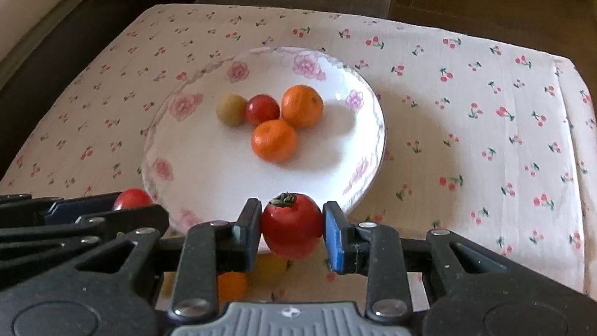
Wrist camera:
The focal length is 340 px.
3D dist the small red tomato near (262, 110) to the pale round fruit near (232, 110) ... 29 millimetres
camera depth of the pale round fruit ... 276 millimetres
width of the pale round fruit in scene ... 25 millimetres
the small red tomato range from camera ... 265 millimetres
